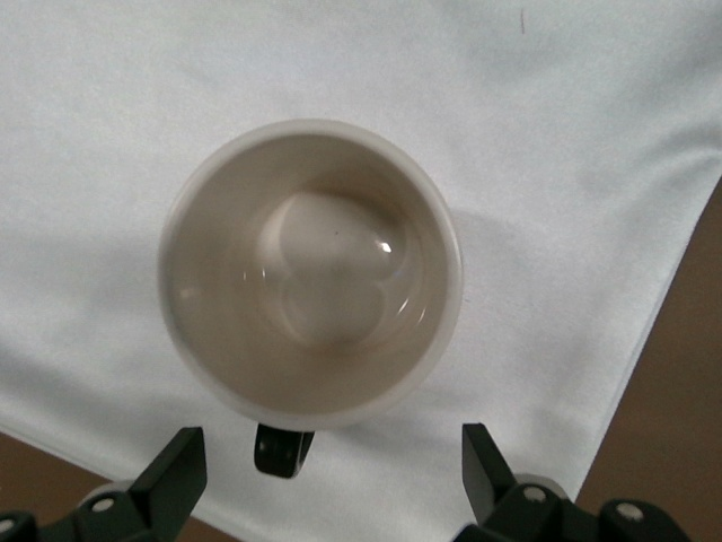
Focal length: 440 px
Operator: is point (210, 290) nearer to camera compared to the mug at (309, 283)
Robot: yes
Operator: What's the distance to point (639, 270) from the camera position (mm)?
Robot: 204 mm
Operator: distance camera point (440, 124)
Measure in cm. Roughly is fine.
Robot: 21 cm
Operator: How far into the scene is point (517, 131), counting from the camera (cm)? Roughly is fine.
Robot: 21 cm
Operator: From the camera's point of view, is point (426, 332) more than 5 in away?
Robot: yes
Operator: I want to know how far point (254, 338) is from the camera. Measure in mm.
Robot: 191 mm
